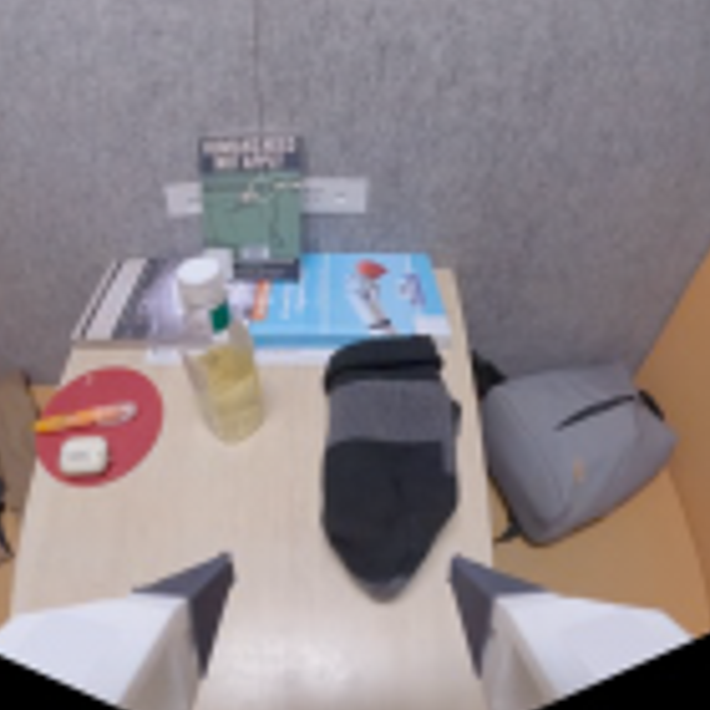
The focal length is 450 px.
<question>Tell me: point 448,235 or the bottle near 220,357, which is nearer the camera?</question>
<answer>bottle near 220,357</answer>
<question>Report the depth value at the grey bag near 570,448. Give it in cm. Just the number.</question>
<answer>61.9</answer>
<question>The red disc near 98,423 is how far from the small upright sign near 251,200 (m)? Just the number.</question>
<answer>0.345</answer>
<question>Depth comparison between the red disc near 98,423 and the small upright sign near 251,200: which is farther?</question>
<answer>small upright sign</answer>
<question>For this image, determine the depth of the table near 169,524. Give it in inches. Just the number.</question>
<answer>15.0</answer>
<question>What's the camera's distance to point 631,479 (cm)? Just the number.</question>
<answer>63.8</answer>
